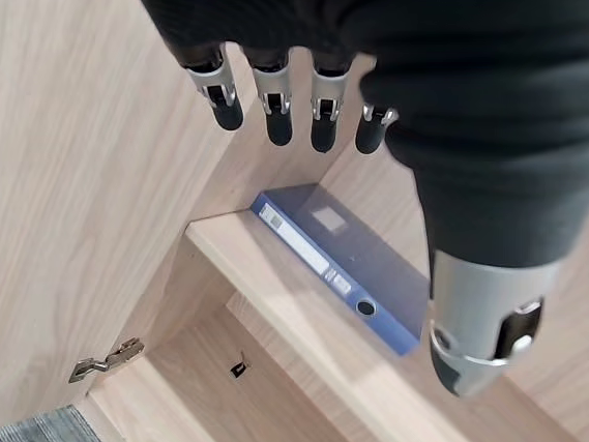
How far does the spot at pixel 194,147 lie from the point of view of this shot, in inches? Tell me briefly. The camera sees the spot at pixel 194,147 at a depth of 12.5 in.
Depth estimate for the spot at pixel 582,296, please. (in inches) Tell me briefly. Looking through the camera, the spot at pixel 582,296 is about 19.7 in away.
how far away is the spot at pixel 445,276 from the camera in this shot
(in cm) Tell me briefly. Looking through the camera, the spot at pixel 445,276 is about 7.2 cm away.
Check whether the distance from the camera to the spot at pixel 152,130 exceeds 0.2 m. Yes
